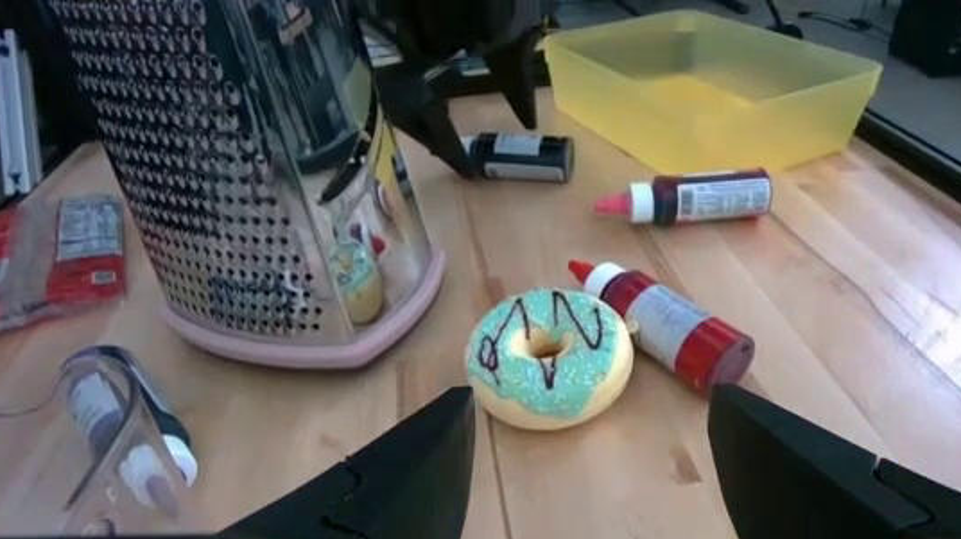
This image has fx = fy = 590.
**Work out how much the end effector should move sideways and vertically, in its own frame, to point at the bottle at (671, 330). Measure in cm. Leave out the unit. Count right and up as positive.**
(+5, -5)

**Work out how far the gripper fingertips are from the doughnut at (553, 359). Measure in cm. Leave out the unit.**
17

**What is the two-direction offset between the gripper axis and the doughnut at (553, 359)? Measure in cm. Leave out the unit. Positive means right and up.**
(-1, -6)

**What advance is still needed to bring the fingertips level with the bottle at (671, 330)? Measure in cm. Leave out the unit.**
17

